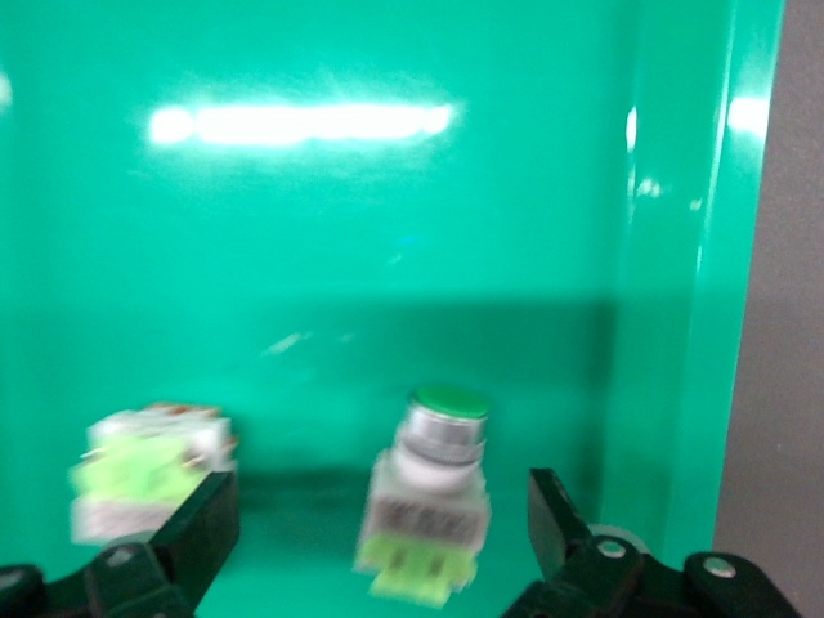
<question>How far should I advance the hand so its fingertips are level with the green tray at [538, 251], in millimeters? Answer in a sentence.</question>
<answer>Counting only the direction the gripper points, the green tray is ahead of the jaw tips by 10 millimeters.</answer>
<question>The gripper should point straight at the green tray. How far must it move in each in-plane direction, in millimeters? Answer in a sentence.</question>
<answer>In the wrist camera view, aligning the jaws with the green tray takes a move of 51 millimeters right and 83 millimeters up.</answer>
